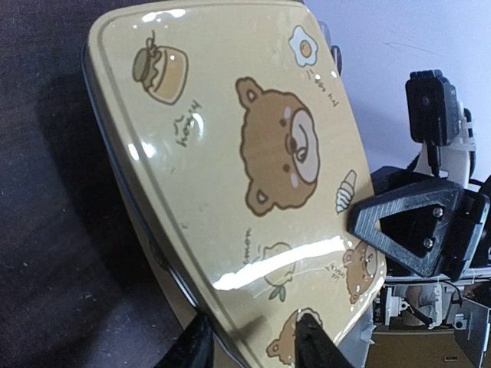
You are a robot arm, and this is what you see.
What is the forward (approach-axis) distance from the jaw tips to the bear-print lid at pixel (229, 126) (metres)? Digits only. 0.025
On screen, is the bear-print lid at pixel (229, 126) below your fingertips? no
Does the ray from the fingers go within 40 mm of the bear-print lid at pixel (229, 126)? no
